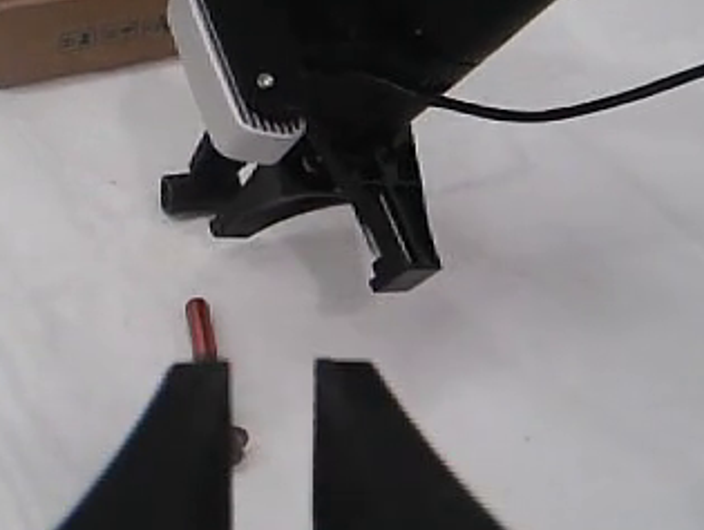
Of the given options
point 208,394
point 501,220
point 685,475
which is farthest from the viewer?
point 501,220

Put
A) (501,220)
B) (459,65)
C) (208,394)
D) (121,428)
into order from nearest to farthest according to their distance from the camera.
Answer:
(208,394) → (459,65) → (121,428) → (501,220)

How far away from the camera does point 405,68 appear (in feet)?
1.181

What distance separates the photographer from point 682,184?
583mm

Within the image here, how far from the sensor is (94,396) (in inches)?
16.86

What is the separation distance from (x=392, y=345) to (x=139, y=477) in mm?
390

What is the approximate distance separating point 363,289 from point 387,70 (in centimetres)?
15.4

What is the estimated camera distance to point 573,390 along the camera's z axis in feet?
1.604

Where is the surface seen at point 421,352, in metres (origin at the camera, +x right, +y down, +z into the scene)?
(0.029, 0.037, 0.481)

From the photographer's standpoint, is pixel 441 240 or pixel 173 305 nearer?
pixel 173 305

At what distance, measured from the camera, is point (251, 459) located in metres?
0.431

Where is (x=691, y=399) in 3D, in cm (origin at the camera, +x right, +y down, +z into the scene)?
(14.5, 5.6, 50.1)

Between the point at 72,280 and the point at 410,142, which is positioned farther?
the point at 72,280

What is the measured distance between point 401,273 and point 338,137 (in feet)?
0.172

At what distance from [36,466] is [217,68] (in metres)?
0.165

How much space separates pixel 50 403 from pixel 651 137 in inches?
13.72

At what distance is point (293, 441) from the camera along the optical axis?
440mm

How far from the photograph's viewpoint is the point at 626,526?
17.93 inches

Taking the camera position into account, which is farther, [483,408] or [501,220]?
[501,220]

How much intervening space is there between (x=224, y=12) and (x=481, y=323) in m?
0.207

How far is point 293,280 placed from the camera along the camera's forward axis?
0.486 meters

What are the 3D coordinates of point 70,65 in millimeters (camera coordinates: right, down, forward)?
(-135, -95, 514)

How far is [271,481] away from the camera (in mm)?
427
